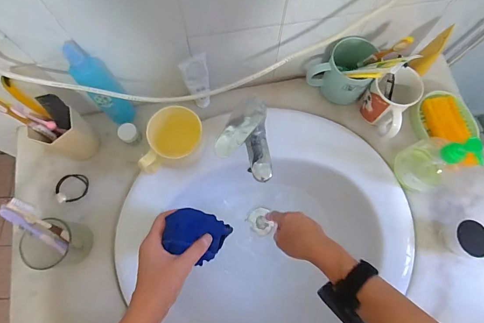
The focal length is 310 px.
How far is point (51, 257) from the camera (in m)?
0.462
